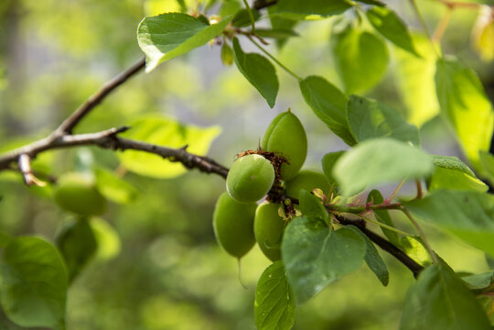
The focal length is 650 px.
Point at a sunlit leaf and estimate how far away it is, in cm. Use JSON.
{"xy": [465, 106], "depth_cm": 30.8}
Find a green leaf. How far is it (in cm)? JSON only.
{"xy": [165, 138], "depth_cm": 35.0}
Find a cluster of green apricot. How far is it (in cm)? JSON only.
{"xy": [257, 183], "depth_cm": 23.0}
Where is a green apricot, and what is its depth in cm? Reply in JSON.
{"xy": [287, 142], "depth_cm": 24.8}
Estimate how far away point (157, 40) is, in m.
0.225
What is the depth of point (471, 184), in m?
0.237
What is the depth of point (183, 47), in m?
0.222
